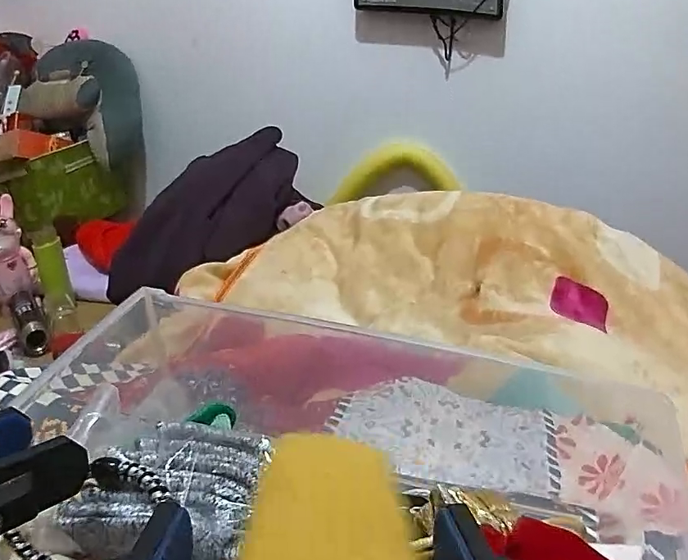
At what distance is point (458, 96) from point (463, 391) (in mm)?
1334

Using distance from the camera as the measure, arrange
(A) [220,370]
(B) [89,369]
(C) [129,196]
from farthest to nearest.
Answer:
(C) [129,196], (A) [220,370], (B) [89,369]

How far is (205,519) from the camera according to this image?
0.464 ft

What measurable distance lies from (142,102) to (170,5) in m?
0.368

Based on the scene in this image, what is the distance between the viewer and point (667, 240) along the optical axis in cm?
134.3

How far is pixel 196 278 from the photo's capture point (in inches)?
27.63

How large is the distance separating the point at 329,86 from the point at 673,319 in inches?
45.98

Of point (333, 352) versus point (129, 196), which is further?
point (129, 196)

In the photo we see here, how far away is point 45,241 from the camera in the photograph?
90.5 centimetres

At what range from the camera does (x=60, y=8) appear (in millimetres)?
1514

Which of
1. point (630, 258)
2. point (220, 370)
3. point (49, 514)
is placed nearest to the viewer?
point (49, 514)

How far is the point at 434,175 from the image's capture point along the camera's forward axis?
1473 millimetres

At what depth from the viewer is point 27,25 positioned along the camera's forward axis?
61.57 inches

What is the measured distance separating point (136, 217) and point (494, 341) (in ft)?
5.217

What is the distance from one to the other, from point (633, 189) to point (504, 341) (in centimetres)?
110.0

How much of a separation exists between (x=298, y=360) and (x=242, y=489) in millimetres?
82

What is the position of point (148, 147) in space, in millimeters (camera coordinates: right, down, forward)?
(-683, -502, 1699)

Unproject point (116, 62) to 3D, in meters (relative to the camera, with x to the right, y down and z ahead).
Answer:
(-0.733, -0.776, 1.489)

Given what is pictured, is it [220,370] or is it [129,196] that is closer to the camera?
[220,370]

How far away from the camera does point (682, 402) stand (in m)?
0.485

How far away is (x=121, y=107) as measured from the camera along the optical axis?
1.514 metres

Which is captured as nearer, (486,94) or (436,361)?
(436,361)

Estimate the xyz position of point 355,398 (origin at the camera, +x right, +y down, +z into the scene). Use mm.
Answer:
(5, 54, 228)
